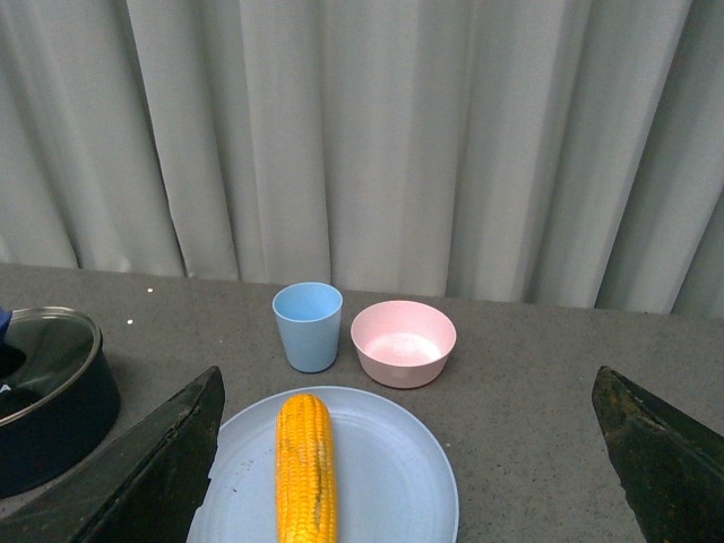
Estimate how far from the lens the spot at pixel (626, 295) is. Give it in inches. A rough figure will do. Write numbers in words.
Twenty-five inches.
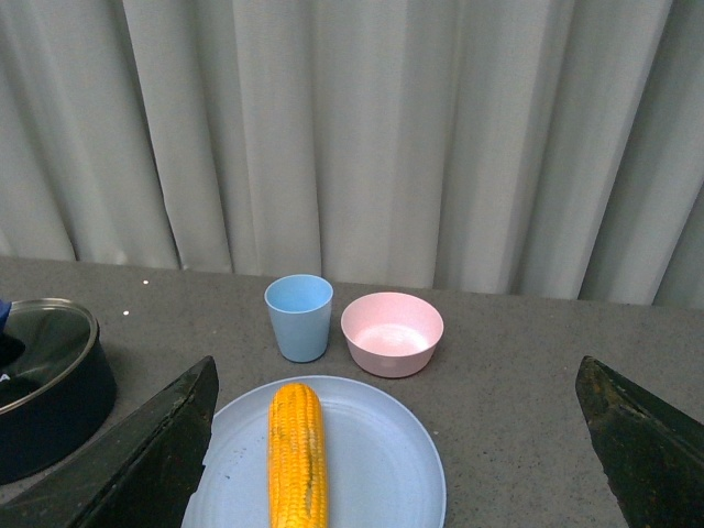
Estimate how far from the lens the spot at pixel (167, 340) is. Give it in inches. A rough figure will do. Write numbers in words.
Twenty-two inches.
